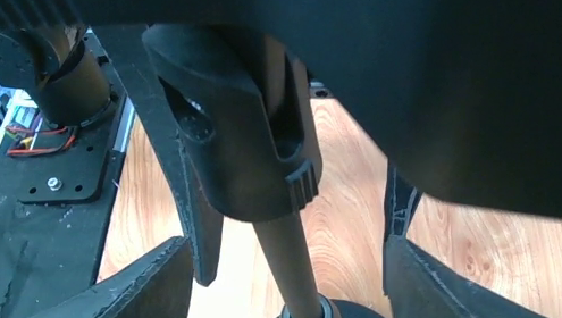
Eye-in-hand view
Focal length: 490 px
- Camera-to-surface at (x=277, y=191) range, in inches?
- 4.0 inches
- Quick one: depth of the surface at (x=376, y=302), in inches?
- 12.5 inches
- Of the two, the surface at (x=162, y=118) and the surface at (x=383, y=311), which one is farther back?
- The surface at (x=383, y=311)
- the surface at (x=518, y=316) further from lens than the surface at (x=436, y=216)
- No
